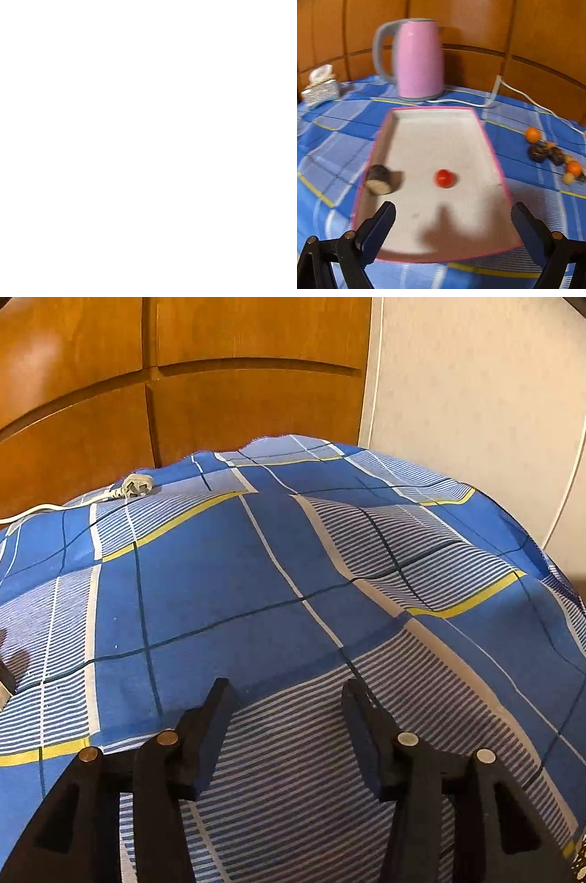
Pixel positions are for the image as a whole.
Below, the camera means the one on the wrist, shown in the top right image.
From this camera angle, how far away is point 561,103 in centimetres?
44.3

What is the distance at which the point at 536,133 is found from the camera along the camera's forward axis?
11.60 inches

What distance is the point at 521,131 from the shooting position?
346 millimetres

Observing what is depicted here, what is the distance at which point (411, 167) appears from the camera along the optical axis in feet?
0.787

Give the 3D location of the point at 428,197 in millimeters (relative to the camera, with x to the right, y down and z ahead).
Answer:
(-18, 71, 199)

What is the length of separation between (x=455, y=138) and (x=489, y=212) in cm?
16.0

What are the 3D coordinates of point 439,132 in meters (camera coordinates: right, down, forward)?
(-0.003, -0.025, 0.313)

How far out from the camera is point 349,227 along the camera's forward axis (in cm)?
15.6

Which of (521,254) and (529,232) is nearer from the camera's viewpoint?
(529,232)

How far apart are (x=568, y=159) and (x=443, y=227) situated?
0.312 metres

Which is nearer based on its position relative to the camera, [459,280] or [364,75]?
[459,280]

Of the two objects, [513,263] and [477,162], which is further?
[477,162]

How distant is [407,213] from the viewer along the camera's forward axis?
17.9 centimetres

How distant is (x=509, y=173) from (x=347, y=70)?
2.945 feet

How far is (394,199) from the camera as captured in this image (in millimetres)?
195

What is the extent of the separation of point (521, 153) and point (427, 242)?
24.7 centimetres

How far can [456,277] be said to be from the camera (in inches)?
4.74
